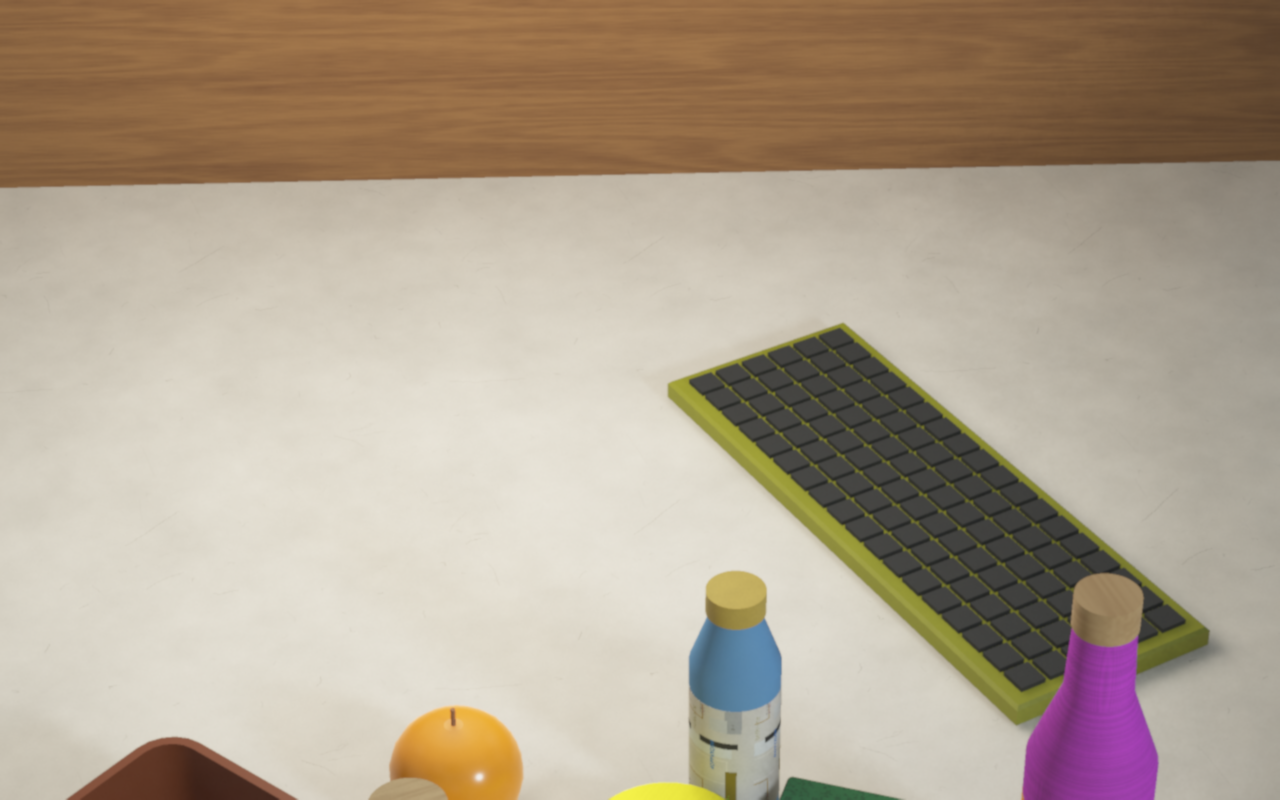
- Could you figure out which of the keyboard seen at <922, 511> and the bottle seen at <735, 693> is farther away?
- The keyboard.
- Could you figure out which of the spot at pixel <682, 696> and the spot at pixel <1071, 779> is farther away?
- The spot at pixel <682, 696>.
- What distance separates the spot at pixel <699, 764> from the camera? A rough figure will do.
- ~5 feet.
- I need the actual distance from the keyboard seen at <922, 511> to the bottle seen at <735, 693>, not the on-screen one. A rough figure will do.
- ~1 foot.
